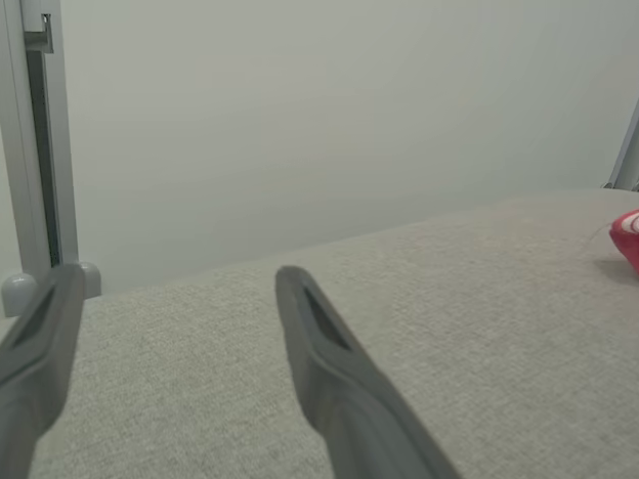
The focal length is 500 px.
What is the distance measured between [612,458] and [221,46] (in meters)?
0.482

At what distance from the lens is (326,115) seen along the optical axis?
2.153ft

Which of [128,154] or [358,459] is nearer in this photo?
[358,459]

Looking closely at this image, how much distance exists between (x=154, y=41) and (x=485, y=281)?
14.80 inches

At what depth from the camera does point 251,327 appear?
10.01 inches

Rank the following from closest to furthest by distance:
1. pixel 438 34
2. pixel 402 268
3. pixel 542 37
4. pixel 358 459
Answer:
pixel 358 459
pixel 402 268
pixel 438 34
pixel 542 37

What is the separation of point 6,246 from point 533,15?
31.17 inches

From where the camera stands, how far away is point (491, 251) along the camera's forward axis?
1.249ft

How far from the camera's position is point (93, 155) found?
48.4 cm

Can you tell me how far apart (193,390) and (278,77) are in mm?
462

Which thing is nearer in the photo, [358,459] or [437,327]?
[358,459]

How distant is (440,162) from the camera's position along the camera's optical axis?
2.720 ft

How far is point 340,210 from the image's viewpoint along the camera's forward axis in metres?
0.738

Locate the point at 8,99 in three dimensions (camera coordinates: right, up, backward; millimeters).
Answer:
(-286, 133, -417)

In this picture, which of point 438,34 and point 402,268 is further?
point 438,34

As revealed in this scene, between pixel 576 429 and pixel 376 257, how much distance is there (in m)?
0.169

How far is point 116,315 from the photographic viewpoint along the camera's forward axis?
253mm

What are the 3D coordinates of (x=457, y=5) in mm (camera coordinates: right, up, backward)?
(176, 309, -721)

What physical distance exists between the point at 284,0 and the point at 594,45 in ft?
2.028

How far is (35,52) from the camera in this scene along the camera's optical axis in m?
0.418

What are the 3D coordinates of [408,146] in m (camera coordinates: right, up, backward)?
(0.122, 0.133, -0.773)

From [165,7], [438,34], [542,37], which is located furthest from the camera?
[542,37]

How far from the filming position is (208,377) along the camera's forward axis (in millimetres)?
215
